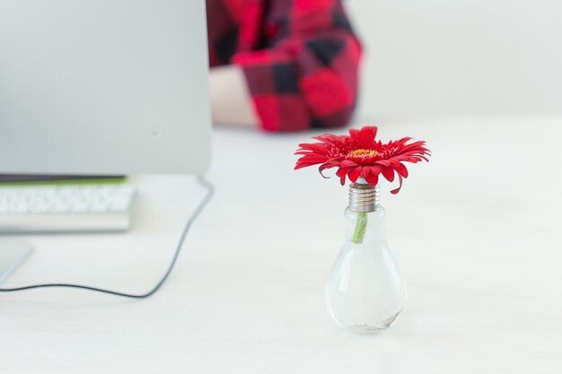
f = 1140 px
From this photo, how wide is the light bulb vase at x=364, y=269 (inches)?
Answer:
2.1 inches
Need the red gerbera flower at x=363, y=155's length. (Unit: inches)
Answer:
3.8 inches
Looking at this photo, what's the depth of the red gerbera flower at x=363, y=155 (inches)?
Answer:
33.2 inches
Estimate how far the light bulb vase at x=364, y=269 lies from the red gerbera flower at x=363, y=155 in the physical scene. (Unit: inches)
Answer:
3.7 inches
